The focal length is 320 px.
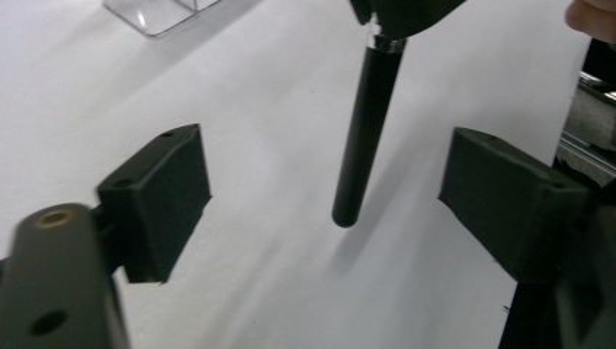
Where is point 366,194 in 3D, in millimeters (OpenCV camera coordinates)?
(36, 12, 188)

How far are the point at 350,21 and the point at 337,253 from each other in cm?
20.2

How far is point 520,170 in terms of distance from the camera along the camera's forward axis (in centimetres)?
7.6

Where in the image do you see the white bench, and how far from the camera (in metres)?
(276,80), 0.221 metres

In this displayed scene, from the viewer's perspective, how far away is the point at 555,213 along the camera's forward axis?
0.068 meters

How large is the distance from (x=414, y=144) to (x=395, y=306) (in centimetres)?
10.5

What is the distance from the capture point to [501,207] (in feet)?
0.263

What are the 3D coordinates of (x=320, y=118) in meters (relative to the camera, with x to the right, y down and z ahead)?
(0.009, -0.037, 0.210)

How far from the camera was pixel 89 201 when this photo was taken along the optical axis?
0.529 feet

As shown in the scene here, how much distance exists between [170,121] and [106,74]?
0.187 feet

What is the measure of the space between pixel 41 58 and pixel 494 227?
0.265 meters

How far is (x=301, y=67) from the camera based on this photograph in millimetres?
231

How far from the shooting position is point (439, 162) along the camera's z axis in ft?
0.683

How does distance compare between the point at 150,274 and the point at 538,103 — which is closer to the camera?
the point at 150,274

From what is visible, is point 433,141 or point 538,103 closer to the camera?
point 433,141

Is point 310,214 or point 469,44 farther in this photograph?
point 469,44

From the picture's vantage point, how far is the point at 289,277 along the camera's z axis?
0.158 metres

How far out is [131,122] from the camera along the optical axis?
18.7cm
